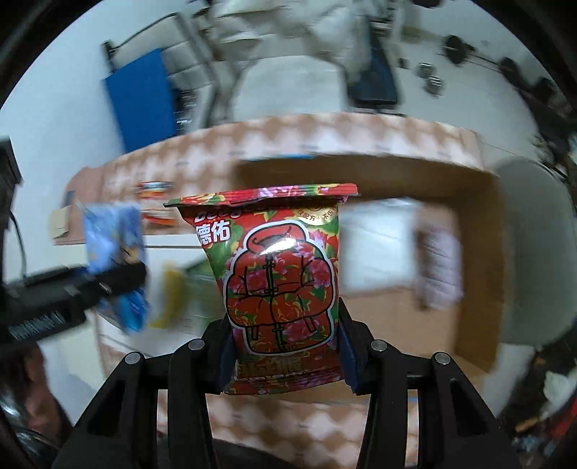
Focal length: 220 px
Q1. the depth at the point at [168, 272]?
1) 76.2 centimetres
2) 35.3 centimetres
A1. 2

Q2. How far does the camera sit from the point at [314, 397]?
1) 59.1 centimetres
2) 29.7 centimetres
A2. 2

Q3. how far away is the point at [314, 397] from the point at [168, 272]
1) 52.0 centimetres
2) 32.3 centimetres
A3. 2

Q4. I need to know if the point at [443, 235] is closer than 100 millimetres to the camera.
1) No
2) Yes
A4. 1

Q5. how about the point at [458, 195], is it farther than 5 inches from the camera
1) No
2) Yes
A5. 2

